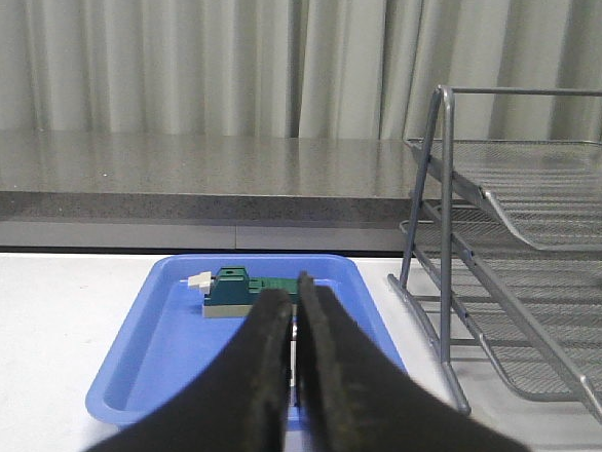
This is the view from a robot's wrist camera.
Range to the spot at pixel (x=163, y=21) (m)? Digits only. 1.176
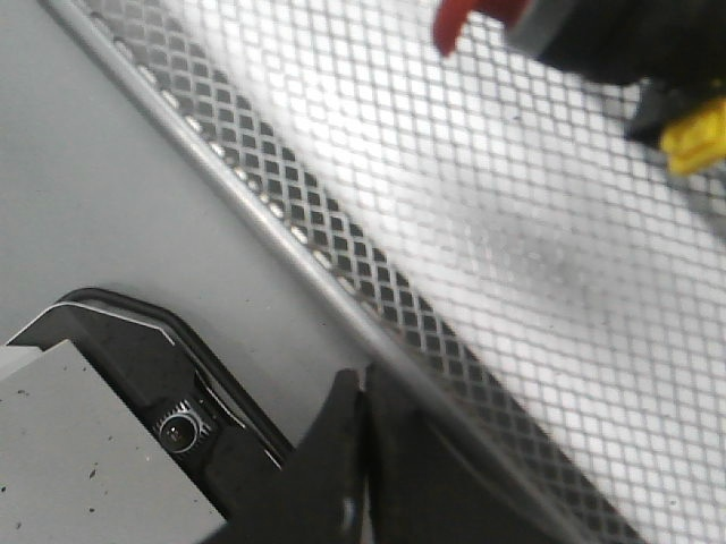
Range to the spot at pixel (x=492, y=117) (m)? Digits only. 0.202
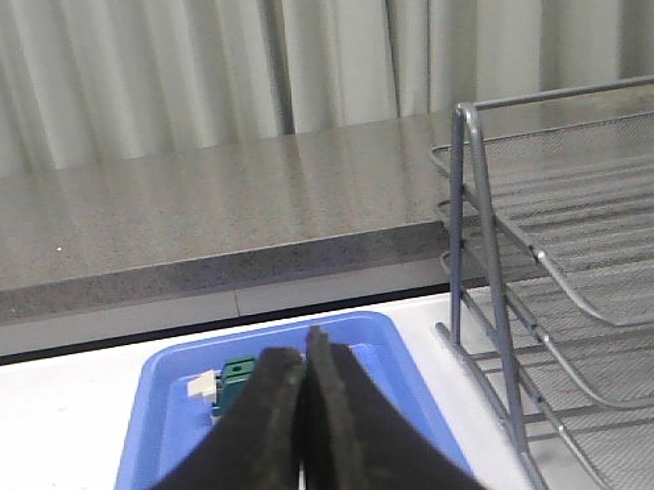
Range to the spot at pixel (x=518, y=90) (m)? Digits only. 1.302
